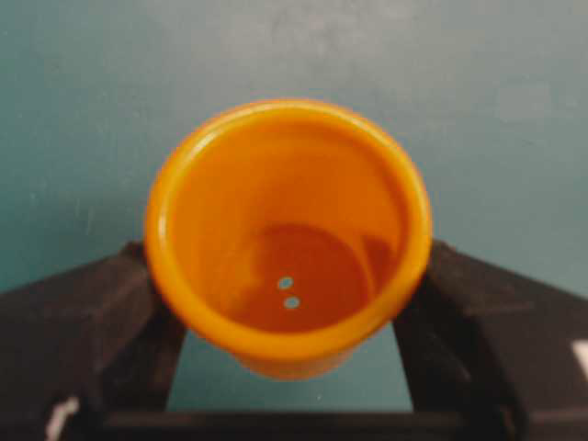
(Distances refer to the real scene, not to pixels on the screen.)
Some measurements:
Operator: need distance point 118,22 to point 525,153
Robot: 17.7 cm
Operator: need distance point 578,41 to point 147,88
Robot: 18.2 cm
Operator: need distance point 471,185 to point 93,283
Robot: 15.8 cm
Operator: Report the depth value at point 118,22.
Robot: 25.2 cm
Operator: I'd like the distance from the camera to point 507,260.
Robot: 20.3 cm
